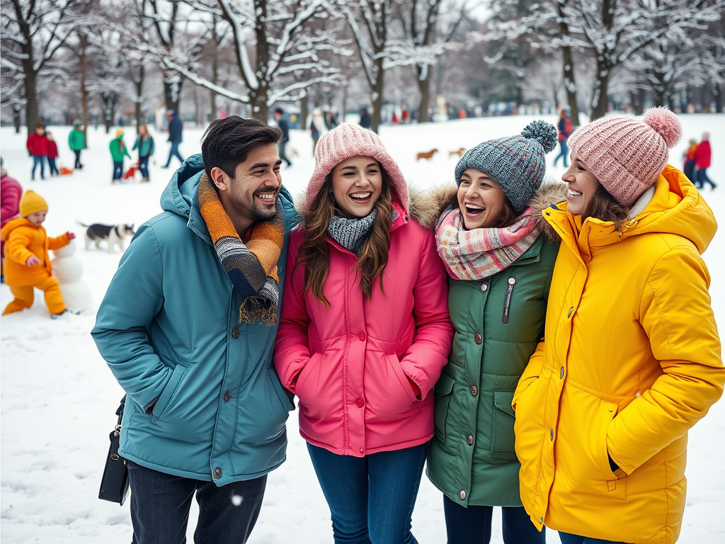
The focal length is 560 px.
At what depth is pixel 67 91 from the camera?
134 feet

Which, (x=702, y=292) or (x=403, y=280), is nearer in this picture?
(x=702, y=292)

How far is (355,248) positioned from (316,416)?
0.78m

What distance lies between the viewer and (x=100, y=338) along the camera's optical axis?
2217mm

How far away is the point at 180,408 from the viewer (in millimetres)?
2242

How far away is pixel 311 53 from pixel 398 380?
15.0 meters

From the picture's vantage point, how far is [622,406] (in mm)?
2037

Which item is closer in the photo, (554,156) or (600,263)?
(600,263)

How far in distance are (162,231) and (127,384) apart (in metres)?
0.61

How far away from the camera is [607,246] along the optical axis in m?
2.11

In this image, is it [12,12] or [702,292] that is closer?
[702,292]

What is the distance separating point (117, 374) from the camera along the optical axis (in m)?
2.22

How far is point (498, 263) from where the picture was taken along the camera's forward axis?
2350 millimetres

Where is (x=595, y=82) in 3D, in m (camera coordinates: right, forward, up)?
(8.40, 20.25, 6.82)

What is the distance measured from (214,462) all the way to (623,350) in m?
1.64

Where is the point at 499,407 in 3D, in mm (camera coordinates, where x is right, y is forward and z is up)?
(586, 2406, -580)

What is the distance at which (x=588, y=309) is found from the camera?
82.0 inches

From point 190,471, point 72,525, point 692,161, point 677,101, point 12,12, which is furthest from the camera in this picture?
point 677,101

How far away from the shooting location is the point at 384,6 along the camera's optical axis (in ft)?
81.8

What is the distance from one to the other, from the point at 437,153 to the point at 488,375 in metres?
17.6

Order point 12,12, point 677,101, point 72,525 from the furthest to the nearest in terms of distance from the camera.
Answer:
1. point 677,101
2. point 12,12
3. point 72,525

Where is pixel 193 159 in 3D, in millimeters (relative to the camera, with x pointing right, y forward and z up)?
(-748, 2492, 497)

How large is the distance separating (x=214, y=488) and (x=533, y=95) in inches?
2032
